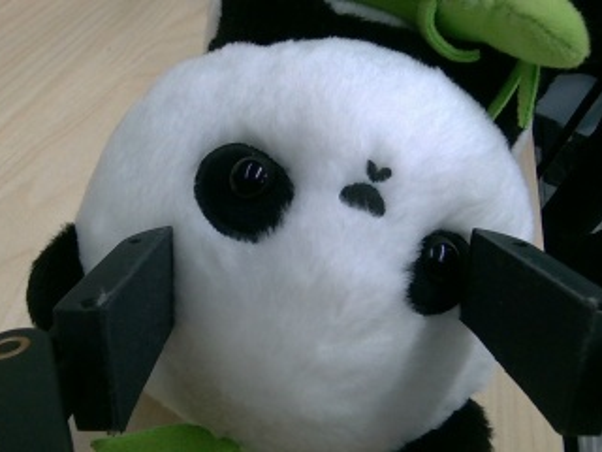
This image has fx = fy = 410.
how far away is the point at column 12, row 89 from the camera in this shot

21.2 centimeters.

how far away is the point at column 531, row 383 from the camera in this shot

7.4 centimeters.

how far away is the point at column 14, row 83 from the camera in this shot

21.4 centimeters.

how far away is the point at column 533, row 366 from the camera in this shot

7.3 centimeters.

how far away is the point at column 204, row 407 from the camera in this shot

9.0 centimeters.

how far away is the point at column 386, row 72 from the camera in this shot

9.5 centimeters.

